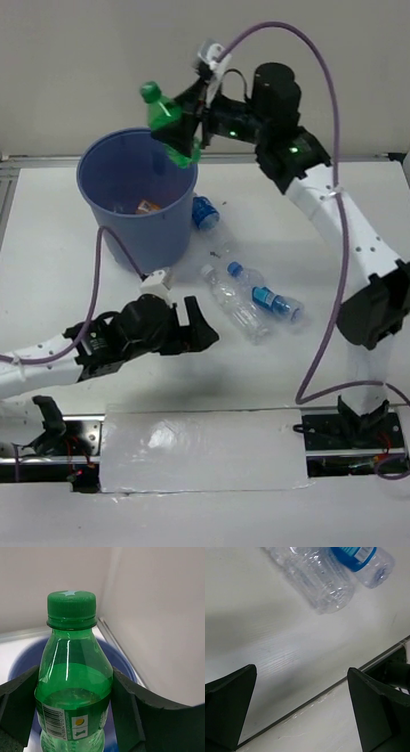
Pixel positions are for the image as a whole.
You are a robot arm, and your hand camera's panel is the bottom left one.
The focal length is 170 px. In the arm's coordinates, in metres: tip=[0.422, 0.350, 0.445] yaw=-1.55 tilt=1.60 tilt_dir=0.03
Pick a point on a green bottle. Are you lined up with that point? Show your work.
Green bottle: pixel (74, 675)
Where the gripper would land if lowered straight down: (74, 669)
Gap right in the image ≈ -0.003 m
Gap up in the image ≈ -0.028 m
Image right, in the arm's axes = (cos(yaw), sin(yaw)) = (cos(-1.55), sin(-1.55)) = (0.021, -1.000)
Image up, in the arm's axes = (-sin(yaw), cos(yaw)) = (1.000, 0.021)
Move = gap right × image right + gap up × image up = -0.003 × (0.021, -1.000) + (-0.028) × (1.000, 0.021) = (-0.028, 0.002) m
Target = tip + move = (0.422, 0.350) + (-0.028, 0.002) = (0.394, 0.352) m
Distance to move = √((-0.028)² + 0.002²) = 0.028 m
Lined up (within 0.02 m)? 0.028 ≥ 0.02, so no
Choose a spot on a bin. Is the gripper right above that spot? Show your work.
Bin: pixel (19, 664)
Where the gripper would land if lowered straight down: (74, 669)
Gap right in the image ≈ -0.095 m
Gap up in the image ≈ 0.109 m
Image right, in the arm's axes = (cos(yaw), sin(yaw)) = (cos(-1.55), sin(-1.55)) = (0.021, -1.000)
Image up, in the arm's axes = (-sin(yaw), cos(yaw)) = (1.000, 0.021)
Move = gap right × image right + gap up × image up = -0.095 × (0.021, -1.000) + 0.109 × (1.000, 0.021) = (0.107, 0.097) m
Target = tip + move = (0.422, 0.350) + (0.107, 0.097) = (0.529, 0.447) m
Distance to move = √(0.107² + 0.097²) = 0.144 m
Lined up (within 0.02 m)? 0.144 ≥ 0.02, so no
